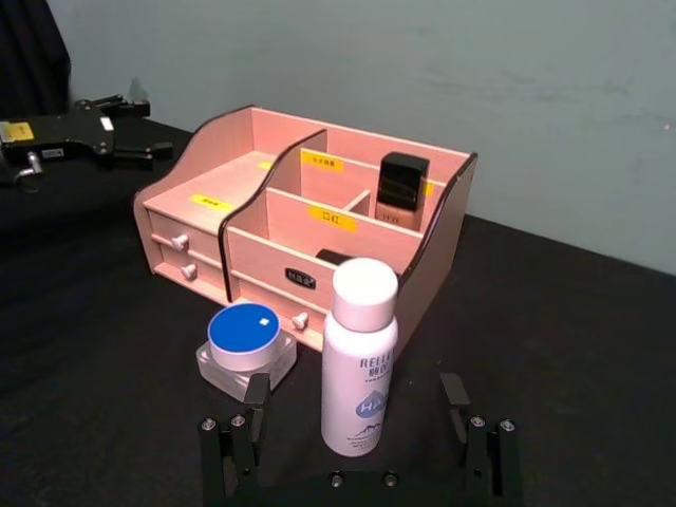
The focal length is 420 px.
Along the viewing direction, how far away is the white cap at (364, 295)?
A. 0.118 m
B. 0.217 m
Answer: B.
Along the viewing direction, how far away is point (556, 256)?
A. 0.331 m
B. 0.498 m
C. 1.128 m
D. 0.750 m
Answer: B.
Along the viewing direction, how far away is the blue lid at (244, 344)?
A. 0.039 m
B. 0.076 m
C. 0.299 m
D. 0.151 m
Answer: C.
